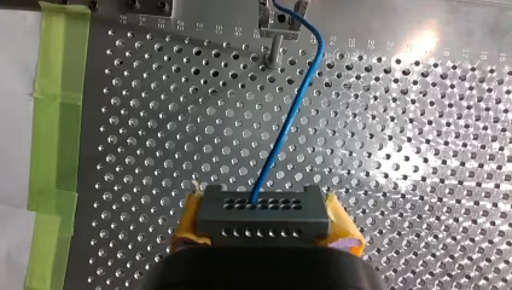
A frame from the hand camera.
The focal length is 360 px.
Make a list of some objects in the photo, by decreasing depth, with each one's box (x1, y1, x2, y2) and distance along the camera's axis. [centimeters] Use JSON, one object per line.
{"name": "green tape", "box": [25, 2, 91, 290], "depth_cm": 38.2}
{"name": "metal bracket", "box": [258, 0, 309, 40], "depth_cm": 25.9}

